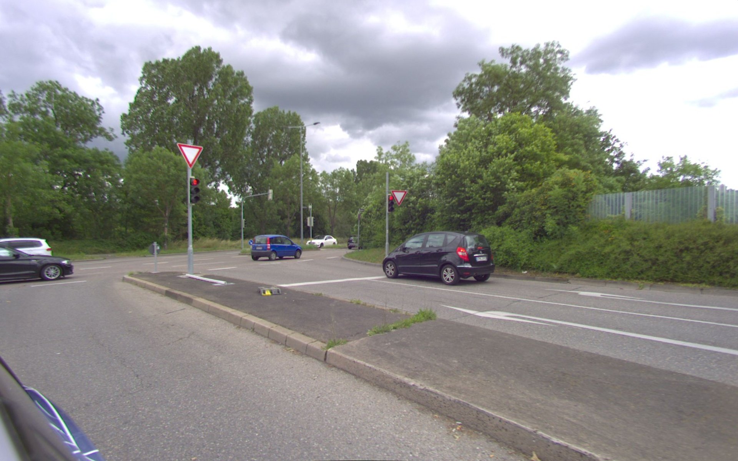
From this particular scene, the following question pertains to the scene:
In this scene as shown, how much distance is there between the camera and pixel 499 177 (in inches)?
600

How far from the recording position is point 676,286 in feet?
30.1

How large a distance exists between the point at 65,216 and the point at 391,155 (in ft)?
115

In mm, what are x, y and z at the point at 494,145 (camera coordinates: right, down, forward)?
(5759, -3577, 16788)

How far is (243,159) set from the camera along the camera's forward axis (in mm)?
55846

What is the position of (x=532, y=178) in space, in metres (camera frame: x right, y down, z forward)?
(6.84, -1.98, 15.55)

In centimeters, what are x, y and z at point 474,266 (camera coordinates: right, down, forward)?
(320, 104, 1107)

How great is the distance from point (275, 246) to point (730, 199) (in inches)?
777

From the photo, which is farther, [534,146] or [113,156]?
[113,156]

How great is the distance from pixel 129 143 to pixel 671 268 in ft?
177

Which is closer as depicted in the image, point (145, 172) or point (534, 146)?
point (534, 146)

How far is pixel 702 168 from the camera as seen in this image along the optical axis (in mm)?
11404

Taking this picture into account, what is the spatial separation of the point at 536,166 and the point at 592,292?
747 centimetres

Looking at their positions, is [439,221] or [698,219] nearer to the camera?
[698,219]

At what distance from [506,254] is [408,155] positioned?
465 inches

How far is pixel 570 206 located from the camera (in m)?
12.9

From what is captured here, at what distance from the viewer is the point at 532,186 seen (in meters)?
16.0

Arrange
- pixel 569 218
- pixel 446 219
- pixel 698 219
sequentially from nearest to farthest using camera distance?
pixel 698 219
pixel 569 218
pixel 446 219

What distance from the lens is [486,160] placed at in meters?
16.7

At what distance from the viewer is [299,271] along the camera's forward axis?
611 inches

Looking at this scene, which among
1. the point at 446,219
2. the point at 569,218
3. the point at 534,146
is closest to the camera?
the point at 569,218

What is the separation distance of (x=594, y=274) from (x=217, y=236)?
53.0 m

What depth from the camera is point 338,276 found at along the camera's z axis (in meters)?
13.5
